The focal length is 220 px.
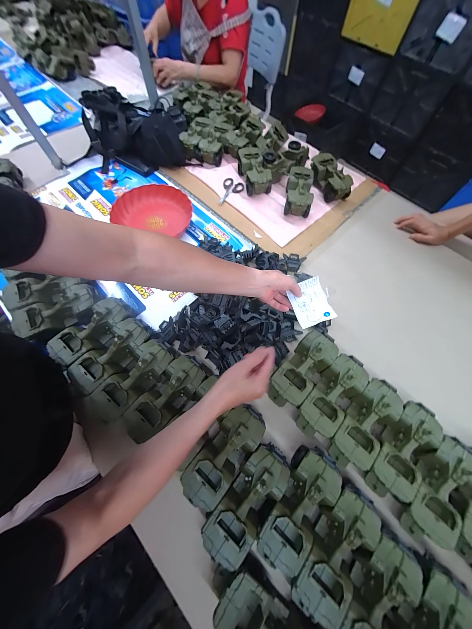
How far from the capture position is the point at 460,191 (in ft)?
4.904

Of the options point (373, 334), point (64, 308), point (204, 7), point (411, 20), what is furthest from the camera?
point (411, 20)

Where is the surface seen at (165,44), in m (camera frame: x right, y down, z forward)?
(-0.359, -1.383, 1.129)

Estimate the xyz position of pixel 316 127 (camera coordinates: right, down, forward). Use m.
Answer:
(0.642, -1.497, 1.763)

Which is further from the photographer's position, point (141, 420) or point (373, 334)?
point (373, 334)

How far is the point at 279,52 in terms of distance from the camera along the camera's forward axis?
1199 millimetres

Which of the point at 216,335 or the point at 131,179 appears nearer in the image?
the point at 216,335

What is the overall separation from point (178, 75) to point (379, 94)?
1455 millimetres

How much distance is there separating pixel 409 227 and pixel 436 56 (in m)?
1.446

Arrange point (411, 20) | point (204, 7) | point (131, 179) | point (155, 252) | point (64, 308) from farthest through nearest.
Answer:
point (411, 20) → point (204, 7) → point (131, 179) → point (64, 308) → point (155, 252)

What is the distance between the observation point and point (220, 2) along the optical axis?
0.904 m

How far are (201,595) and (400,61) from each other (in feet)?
8.252

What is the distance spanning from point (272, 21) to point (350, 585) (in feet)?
6.781

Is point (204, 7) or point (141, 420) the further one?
point (204, 7)

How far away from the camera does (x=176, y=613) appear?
0.763m

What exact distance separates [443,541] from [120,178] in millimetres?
1224

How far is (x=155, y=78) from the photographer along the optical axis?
1.014 m

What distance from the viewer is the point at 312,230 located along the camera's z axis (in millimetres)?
719

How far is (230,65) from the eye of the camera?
1020mm

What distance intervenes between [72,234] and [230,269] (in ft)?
0.689

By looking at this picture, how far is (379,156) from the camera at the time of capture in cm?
172.3

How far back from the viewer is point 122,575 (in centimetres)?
72.4

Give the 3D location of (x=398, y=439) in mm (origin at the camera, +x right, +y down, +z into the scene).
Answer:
(329, 253, 446)
